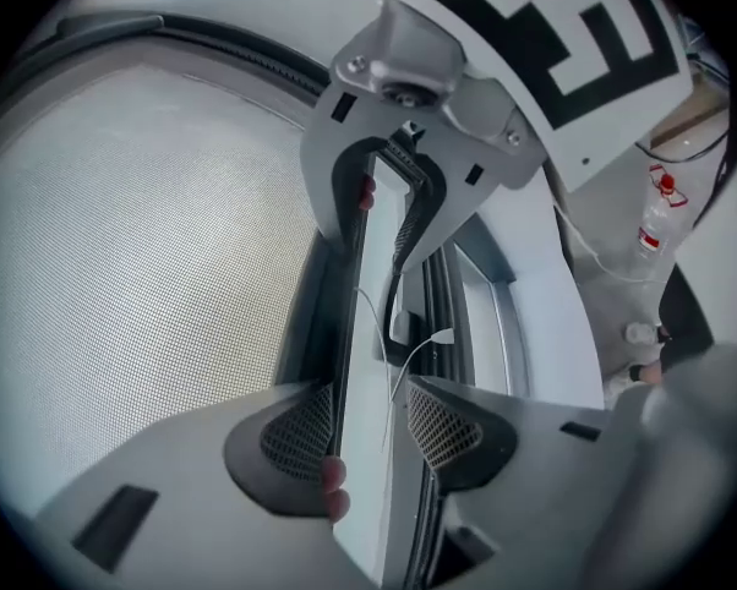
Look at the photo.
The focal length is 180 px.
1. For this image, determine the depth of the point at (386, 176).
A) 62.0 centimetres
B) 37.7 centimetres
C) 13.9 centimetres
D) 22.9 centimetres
B
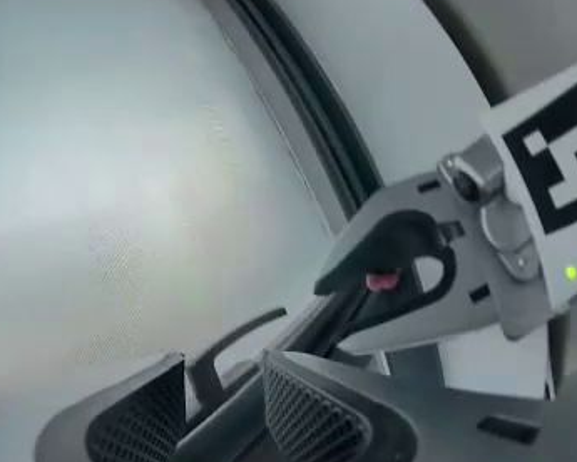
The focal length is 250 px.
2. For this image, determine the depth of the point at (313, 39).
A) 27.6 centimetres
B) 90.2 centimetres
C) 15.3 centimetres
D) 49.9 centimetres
D
